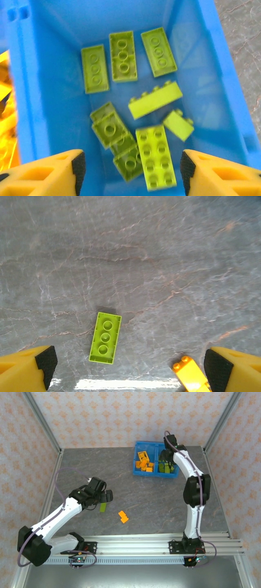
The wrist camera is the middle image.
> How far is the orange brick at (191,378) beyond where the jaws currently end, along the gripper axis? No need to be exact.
About 3 in.
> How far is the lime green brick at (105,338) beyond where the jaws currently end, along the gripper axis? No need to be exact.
About 4 in.
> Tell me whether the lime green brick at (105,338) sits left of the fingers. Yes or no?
Yes.
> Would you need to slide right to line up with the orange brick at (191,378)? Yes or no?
Yes.
